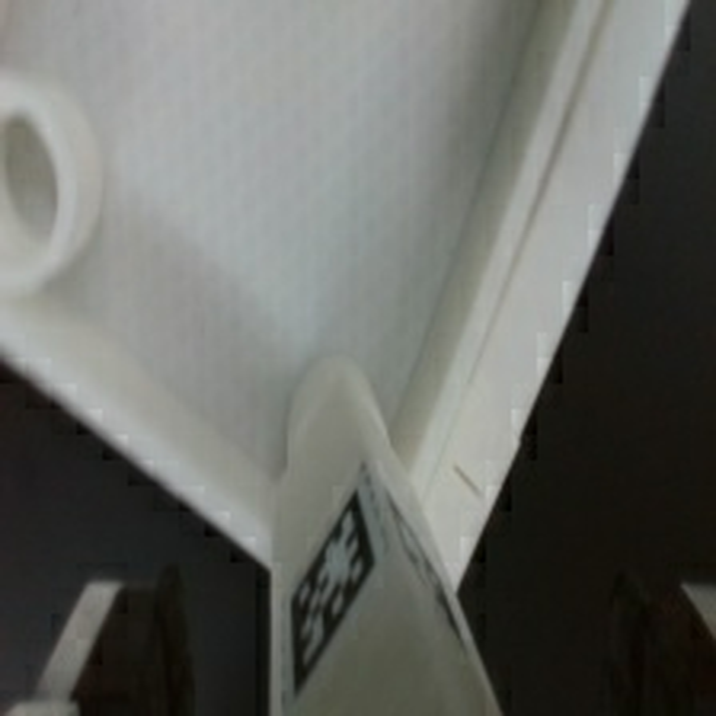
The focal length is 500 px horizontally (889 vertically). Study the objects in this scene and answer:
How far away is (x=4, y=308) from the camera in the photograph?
0.136m

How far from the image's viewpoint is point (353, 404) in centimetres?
14.2

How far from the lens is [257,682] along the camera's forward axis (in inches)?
7.78

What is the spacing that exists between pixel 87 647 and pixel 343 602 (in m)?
0.044

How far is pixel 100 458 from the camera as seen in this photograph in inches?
6.84

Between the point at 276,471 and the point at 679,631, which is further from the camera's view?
the point at 276,471

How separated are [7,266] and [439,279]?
13.1 cm

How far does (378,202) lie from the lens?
0.575ft

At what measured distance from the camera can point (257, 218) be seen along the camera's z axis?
0.554ft

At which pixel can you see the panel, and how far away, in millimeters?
[289,193], 170 millimeters

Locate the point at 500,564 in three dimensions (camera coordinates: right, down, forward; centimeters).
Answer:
(5.6, 4.9, 20.7)

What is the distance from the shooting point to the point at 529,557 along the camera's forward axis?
8.22 inches

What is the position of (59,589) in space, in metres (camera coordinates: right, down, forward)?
(-0.107, 0.047, 0.178)

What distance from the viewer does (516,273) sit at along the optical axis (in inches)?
6.31

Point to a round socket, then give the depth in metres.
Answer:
(27, 177), 0.154 metres

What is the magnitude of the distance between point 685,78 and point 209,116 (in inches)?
6.78

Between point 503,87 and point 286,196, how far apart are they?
78 millimetres

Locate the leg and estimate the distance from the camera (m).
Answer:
[359, 551], 0.100 m

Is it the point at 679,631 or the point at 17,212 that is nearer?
the point at 679,631

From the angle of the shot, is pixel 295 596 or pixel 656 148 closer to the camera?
pixel 295 596
